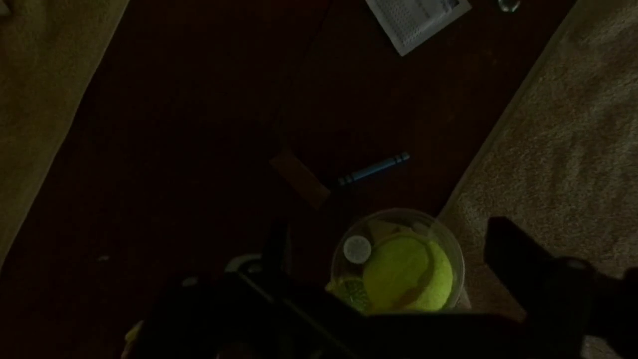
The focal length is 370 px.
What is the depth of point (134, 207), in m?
0.360
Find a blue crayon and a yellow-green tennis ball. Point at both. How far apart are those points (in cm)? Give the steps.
Blue crayon: at (355, 176), depth ≈ 35.6 cm
Yellow-green tennis ball: at (397, 263), depth ≈ 24.5 cm
Offset in the image plane ≈ 6.3 cm
Depth offset = 35.6 − 24.5 = 11.1 cm
Distance = √(offset in the image plane² + depth offset²) = √(6.3² + 11.1²) = 12.8 cm
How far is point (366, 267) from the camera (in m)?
0.256
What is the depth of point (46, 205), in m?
0.355
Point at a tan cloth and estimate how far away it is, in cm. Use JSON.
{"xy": [56, 31], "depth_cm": 32.8}
